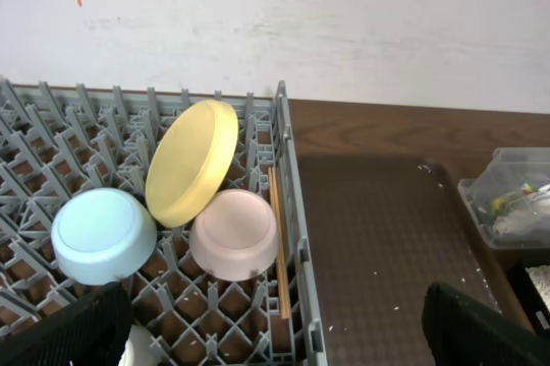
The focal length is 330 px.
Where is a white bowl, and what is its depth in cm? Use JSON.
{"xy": [103, 235], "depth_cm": 37.0}
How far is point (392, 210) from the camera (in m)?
0.554
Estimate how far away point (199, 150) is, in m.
0.396
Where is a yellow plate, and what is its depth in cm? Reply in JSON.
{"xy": [194, 154], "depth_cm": 40.1}
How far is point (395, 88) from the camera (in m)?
0.690
